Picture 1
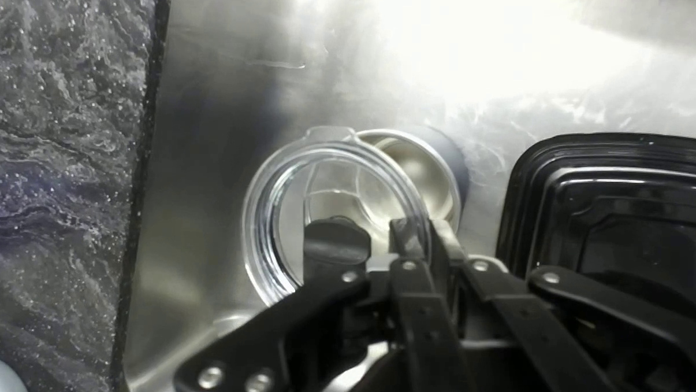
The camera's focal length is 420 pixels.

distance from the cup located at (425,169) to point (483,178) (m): 0.044
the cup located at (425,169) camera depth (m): 0.315
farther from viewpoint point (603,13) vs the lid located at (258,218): point (603,13)
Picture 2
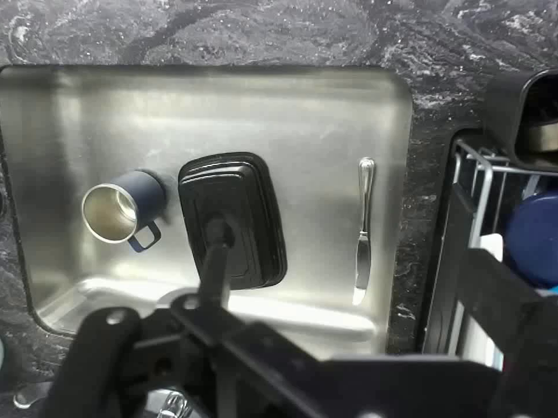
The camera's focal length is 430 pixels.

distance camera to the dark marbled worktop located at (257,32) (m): 0.439
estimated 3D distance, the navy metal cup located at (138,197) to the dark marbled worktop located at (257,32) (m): 0.308
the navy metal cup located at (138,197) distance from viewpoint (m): 0.623
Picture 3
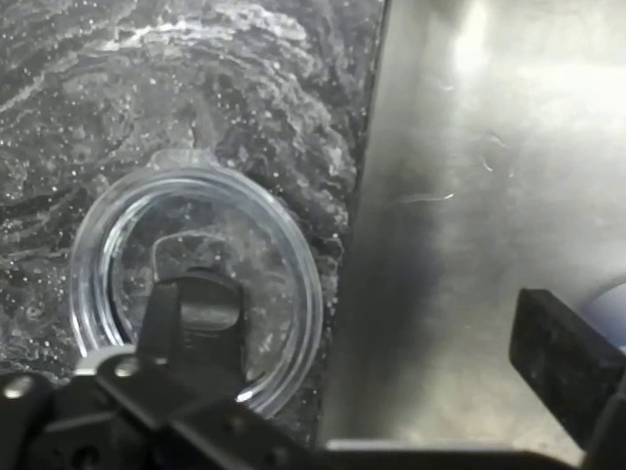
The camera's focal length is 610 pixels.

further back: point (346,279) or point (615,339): point (615,339)
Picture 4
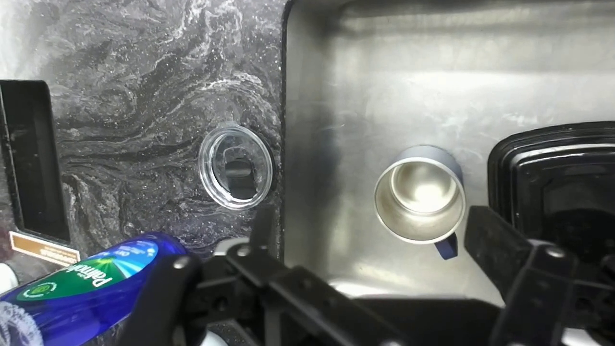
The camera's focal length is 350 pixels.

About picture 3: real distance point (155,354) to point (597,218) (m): 0.253
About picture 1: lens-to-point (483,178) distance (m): 0.314
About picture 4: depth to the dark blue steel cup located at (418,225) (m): 0.406
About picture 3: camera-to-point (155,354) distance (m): 0.121
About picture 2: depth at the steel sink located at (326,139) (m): 0.607
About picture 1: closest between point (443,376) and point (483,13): point (443,376)
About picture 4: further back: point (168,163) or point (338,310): point (168,163)
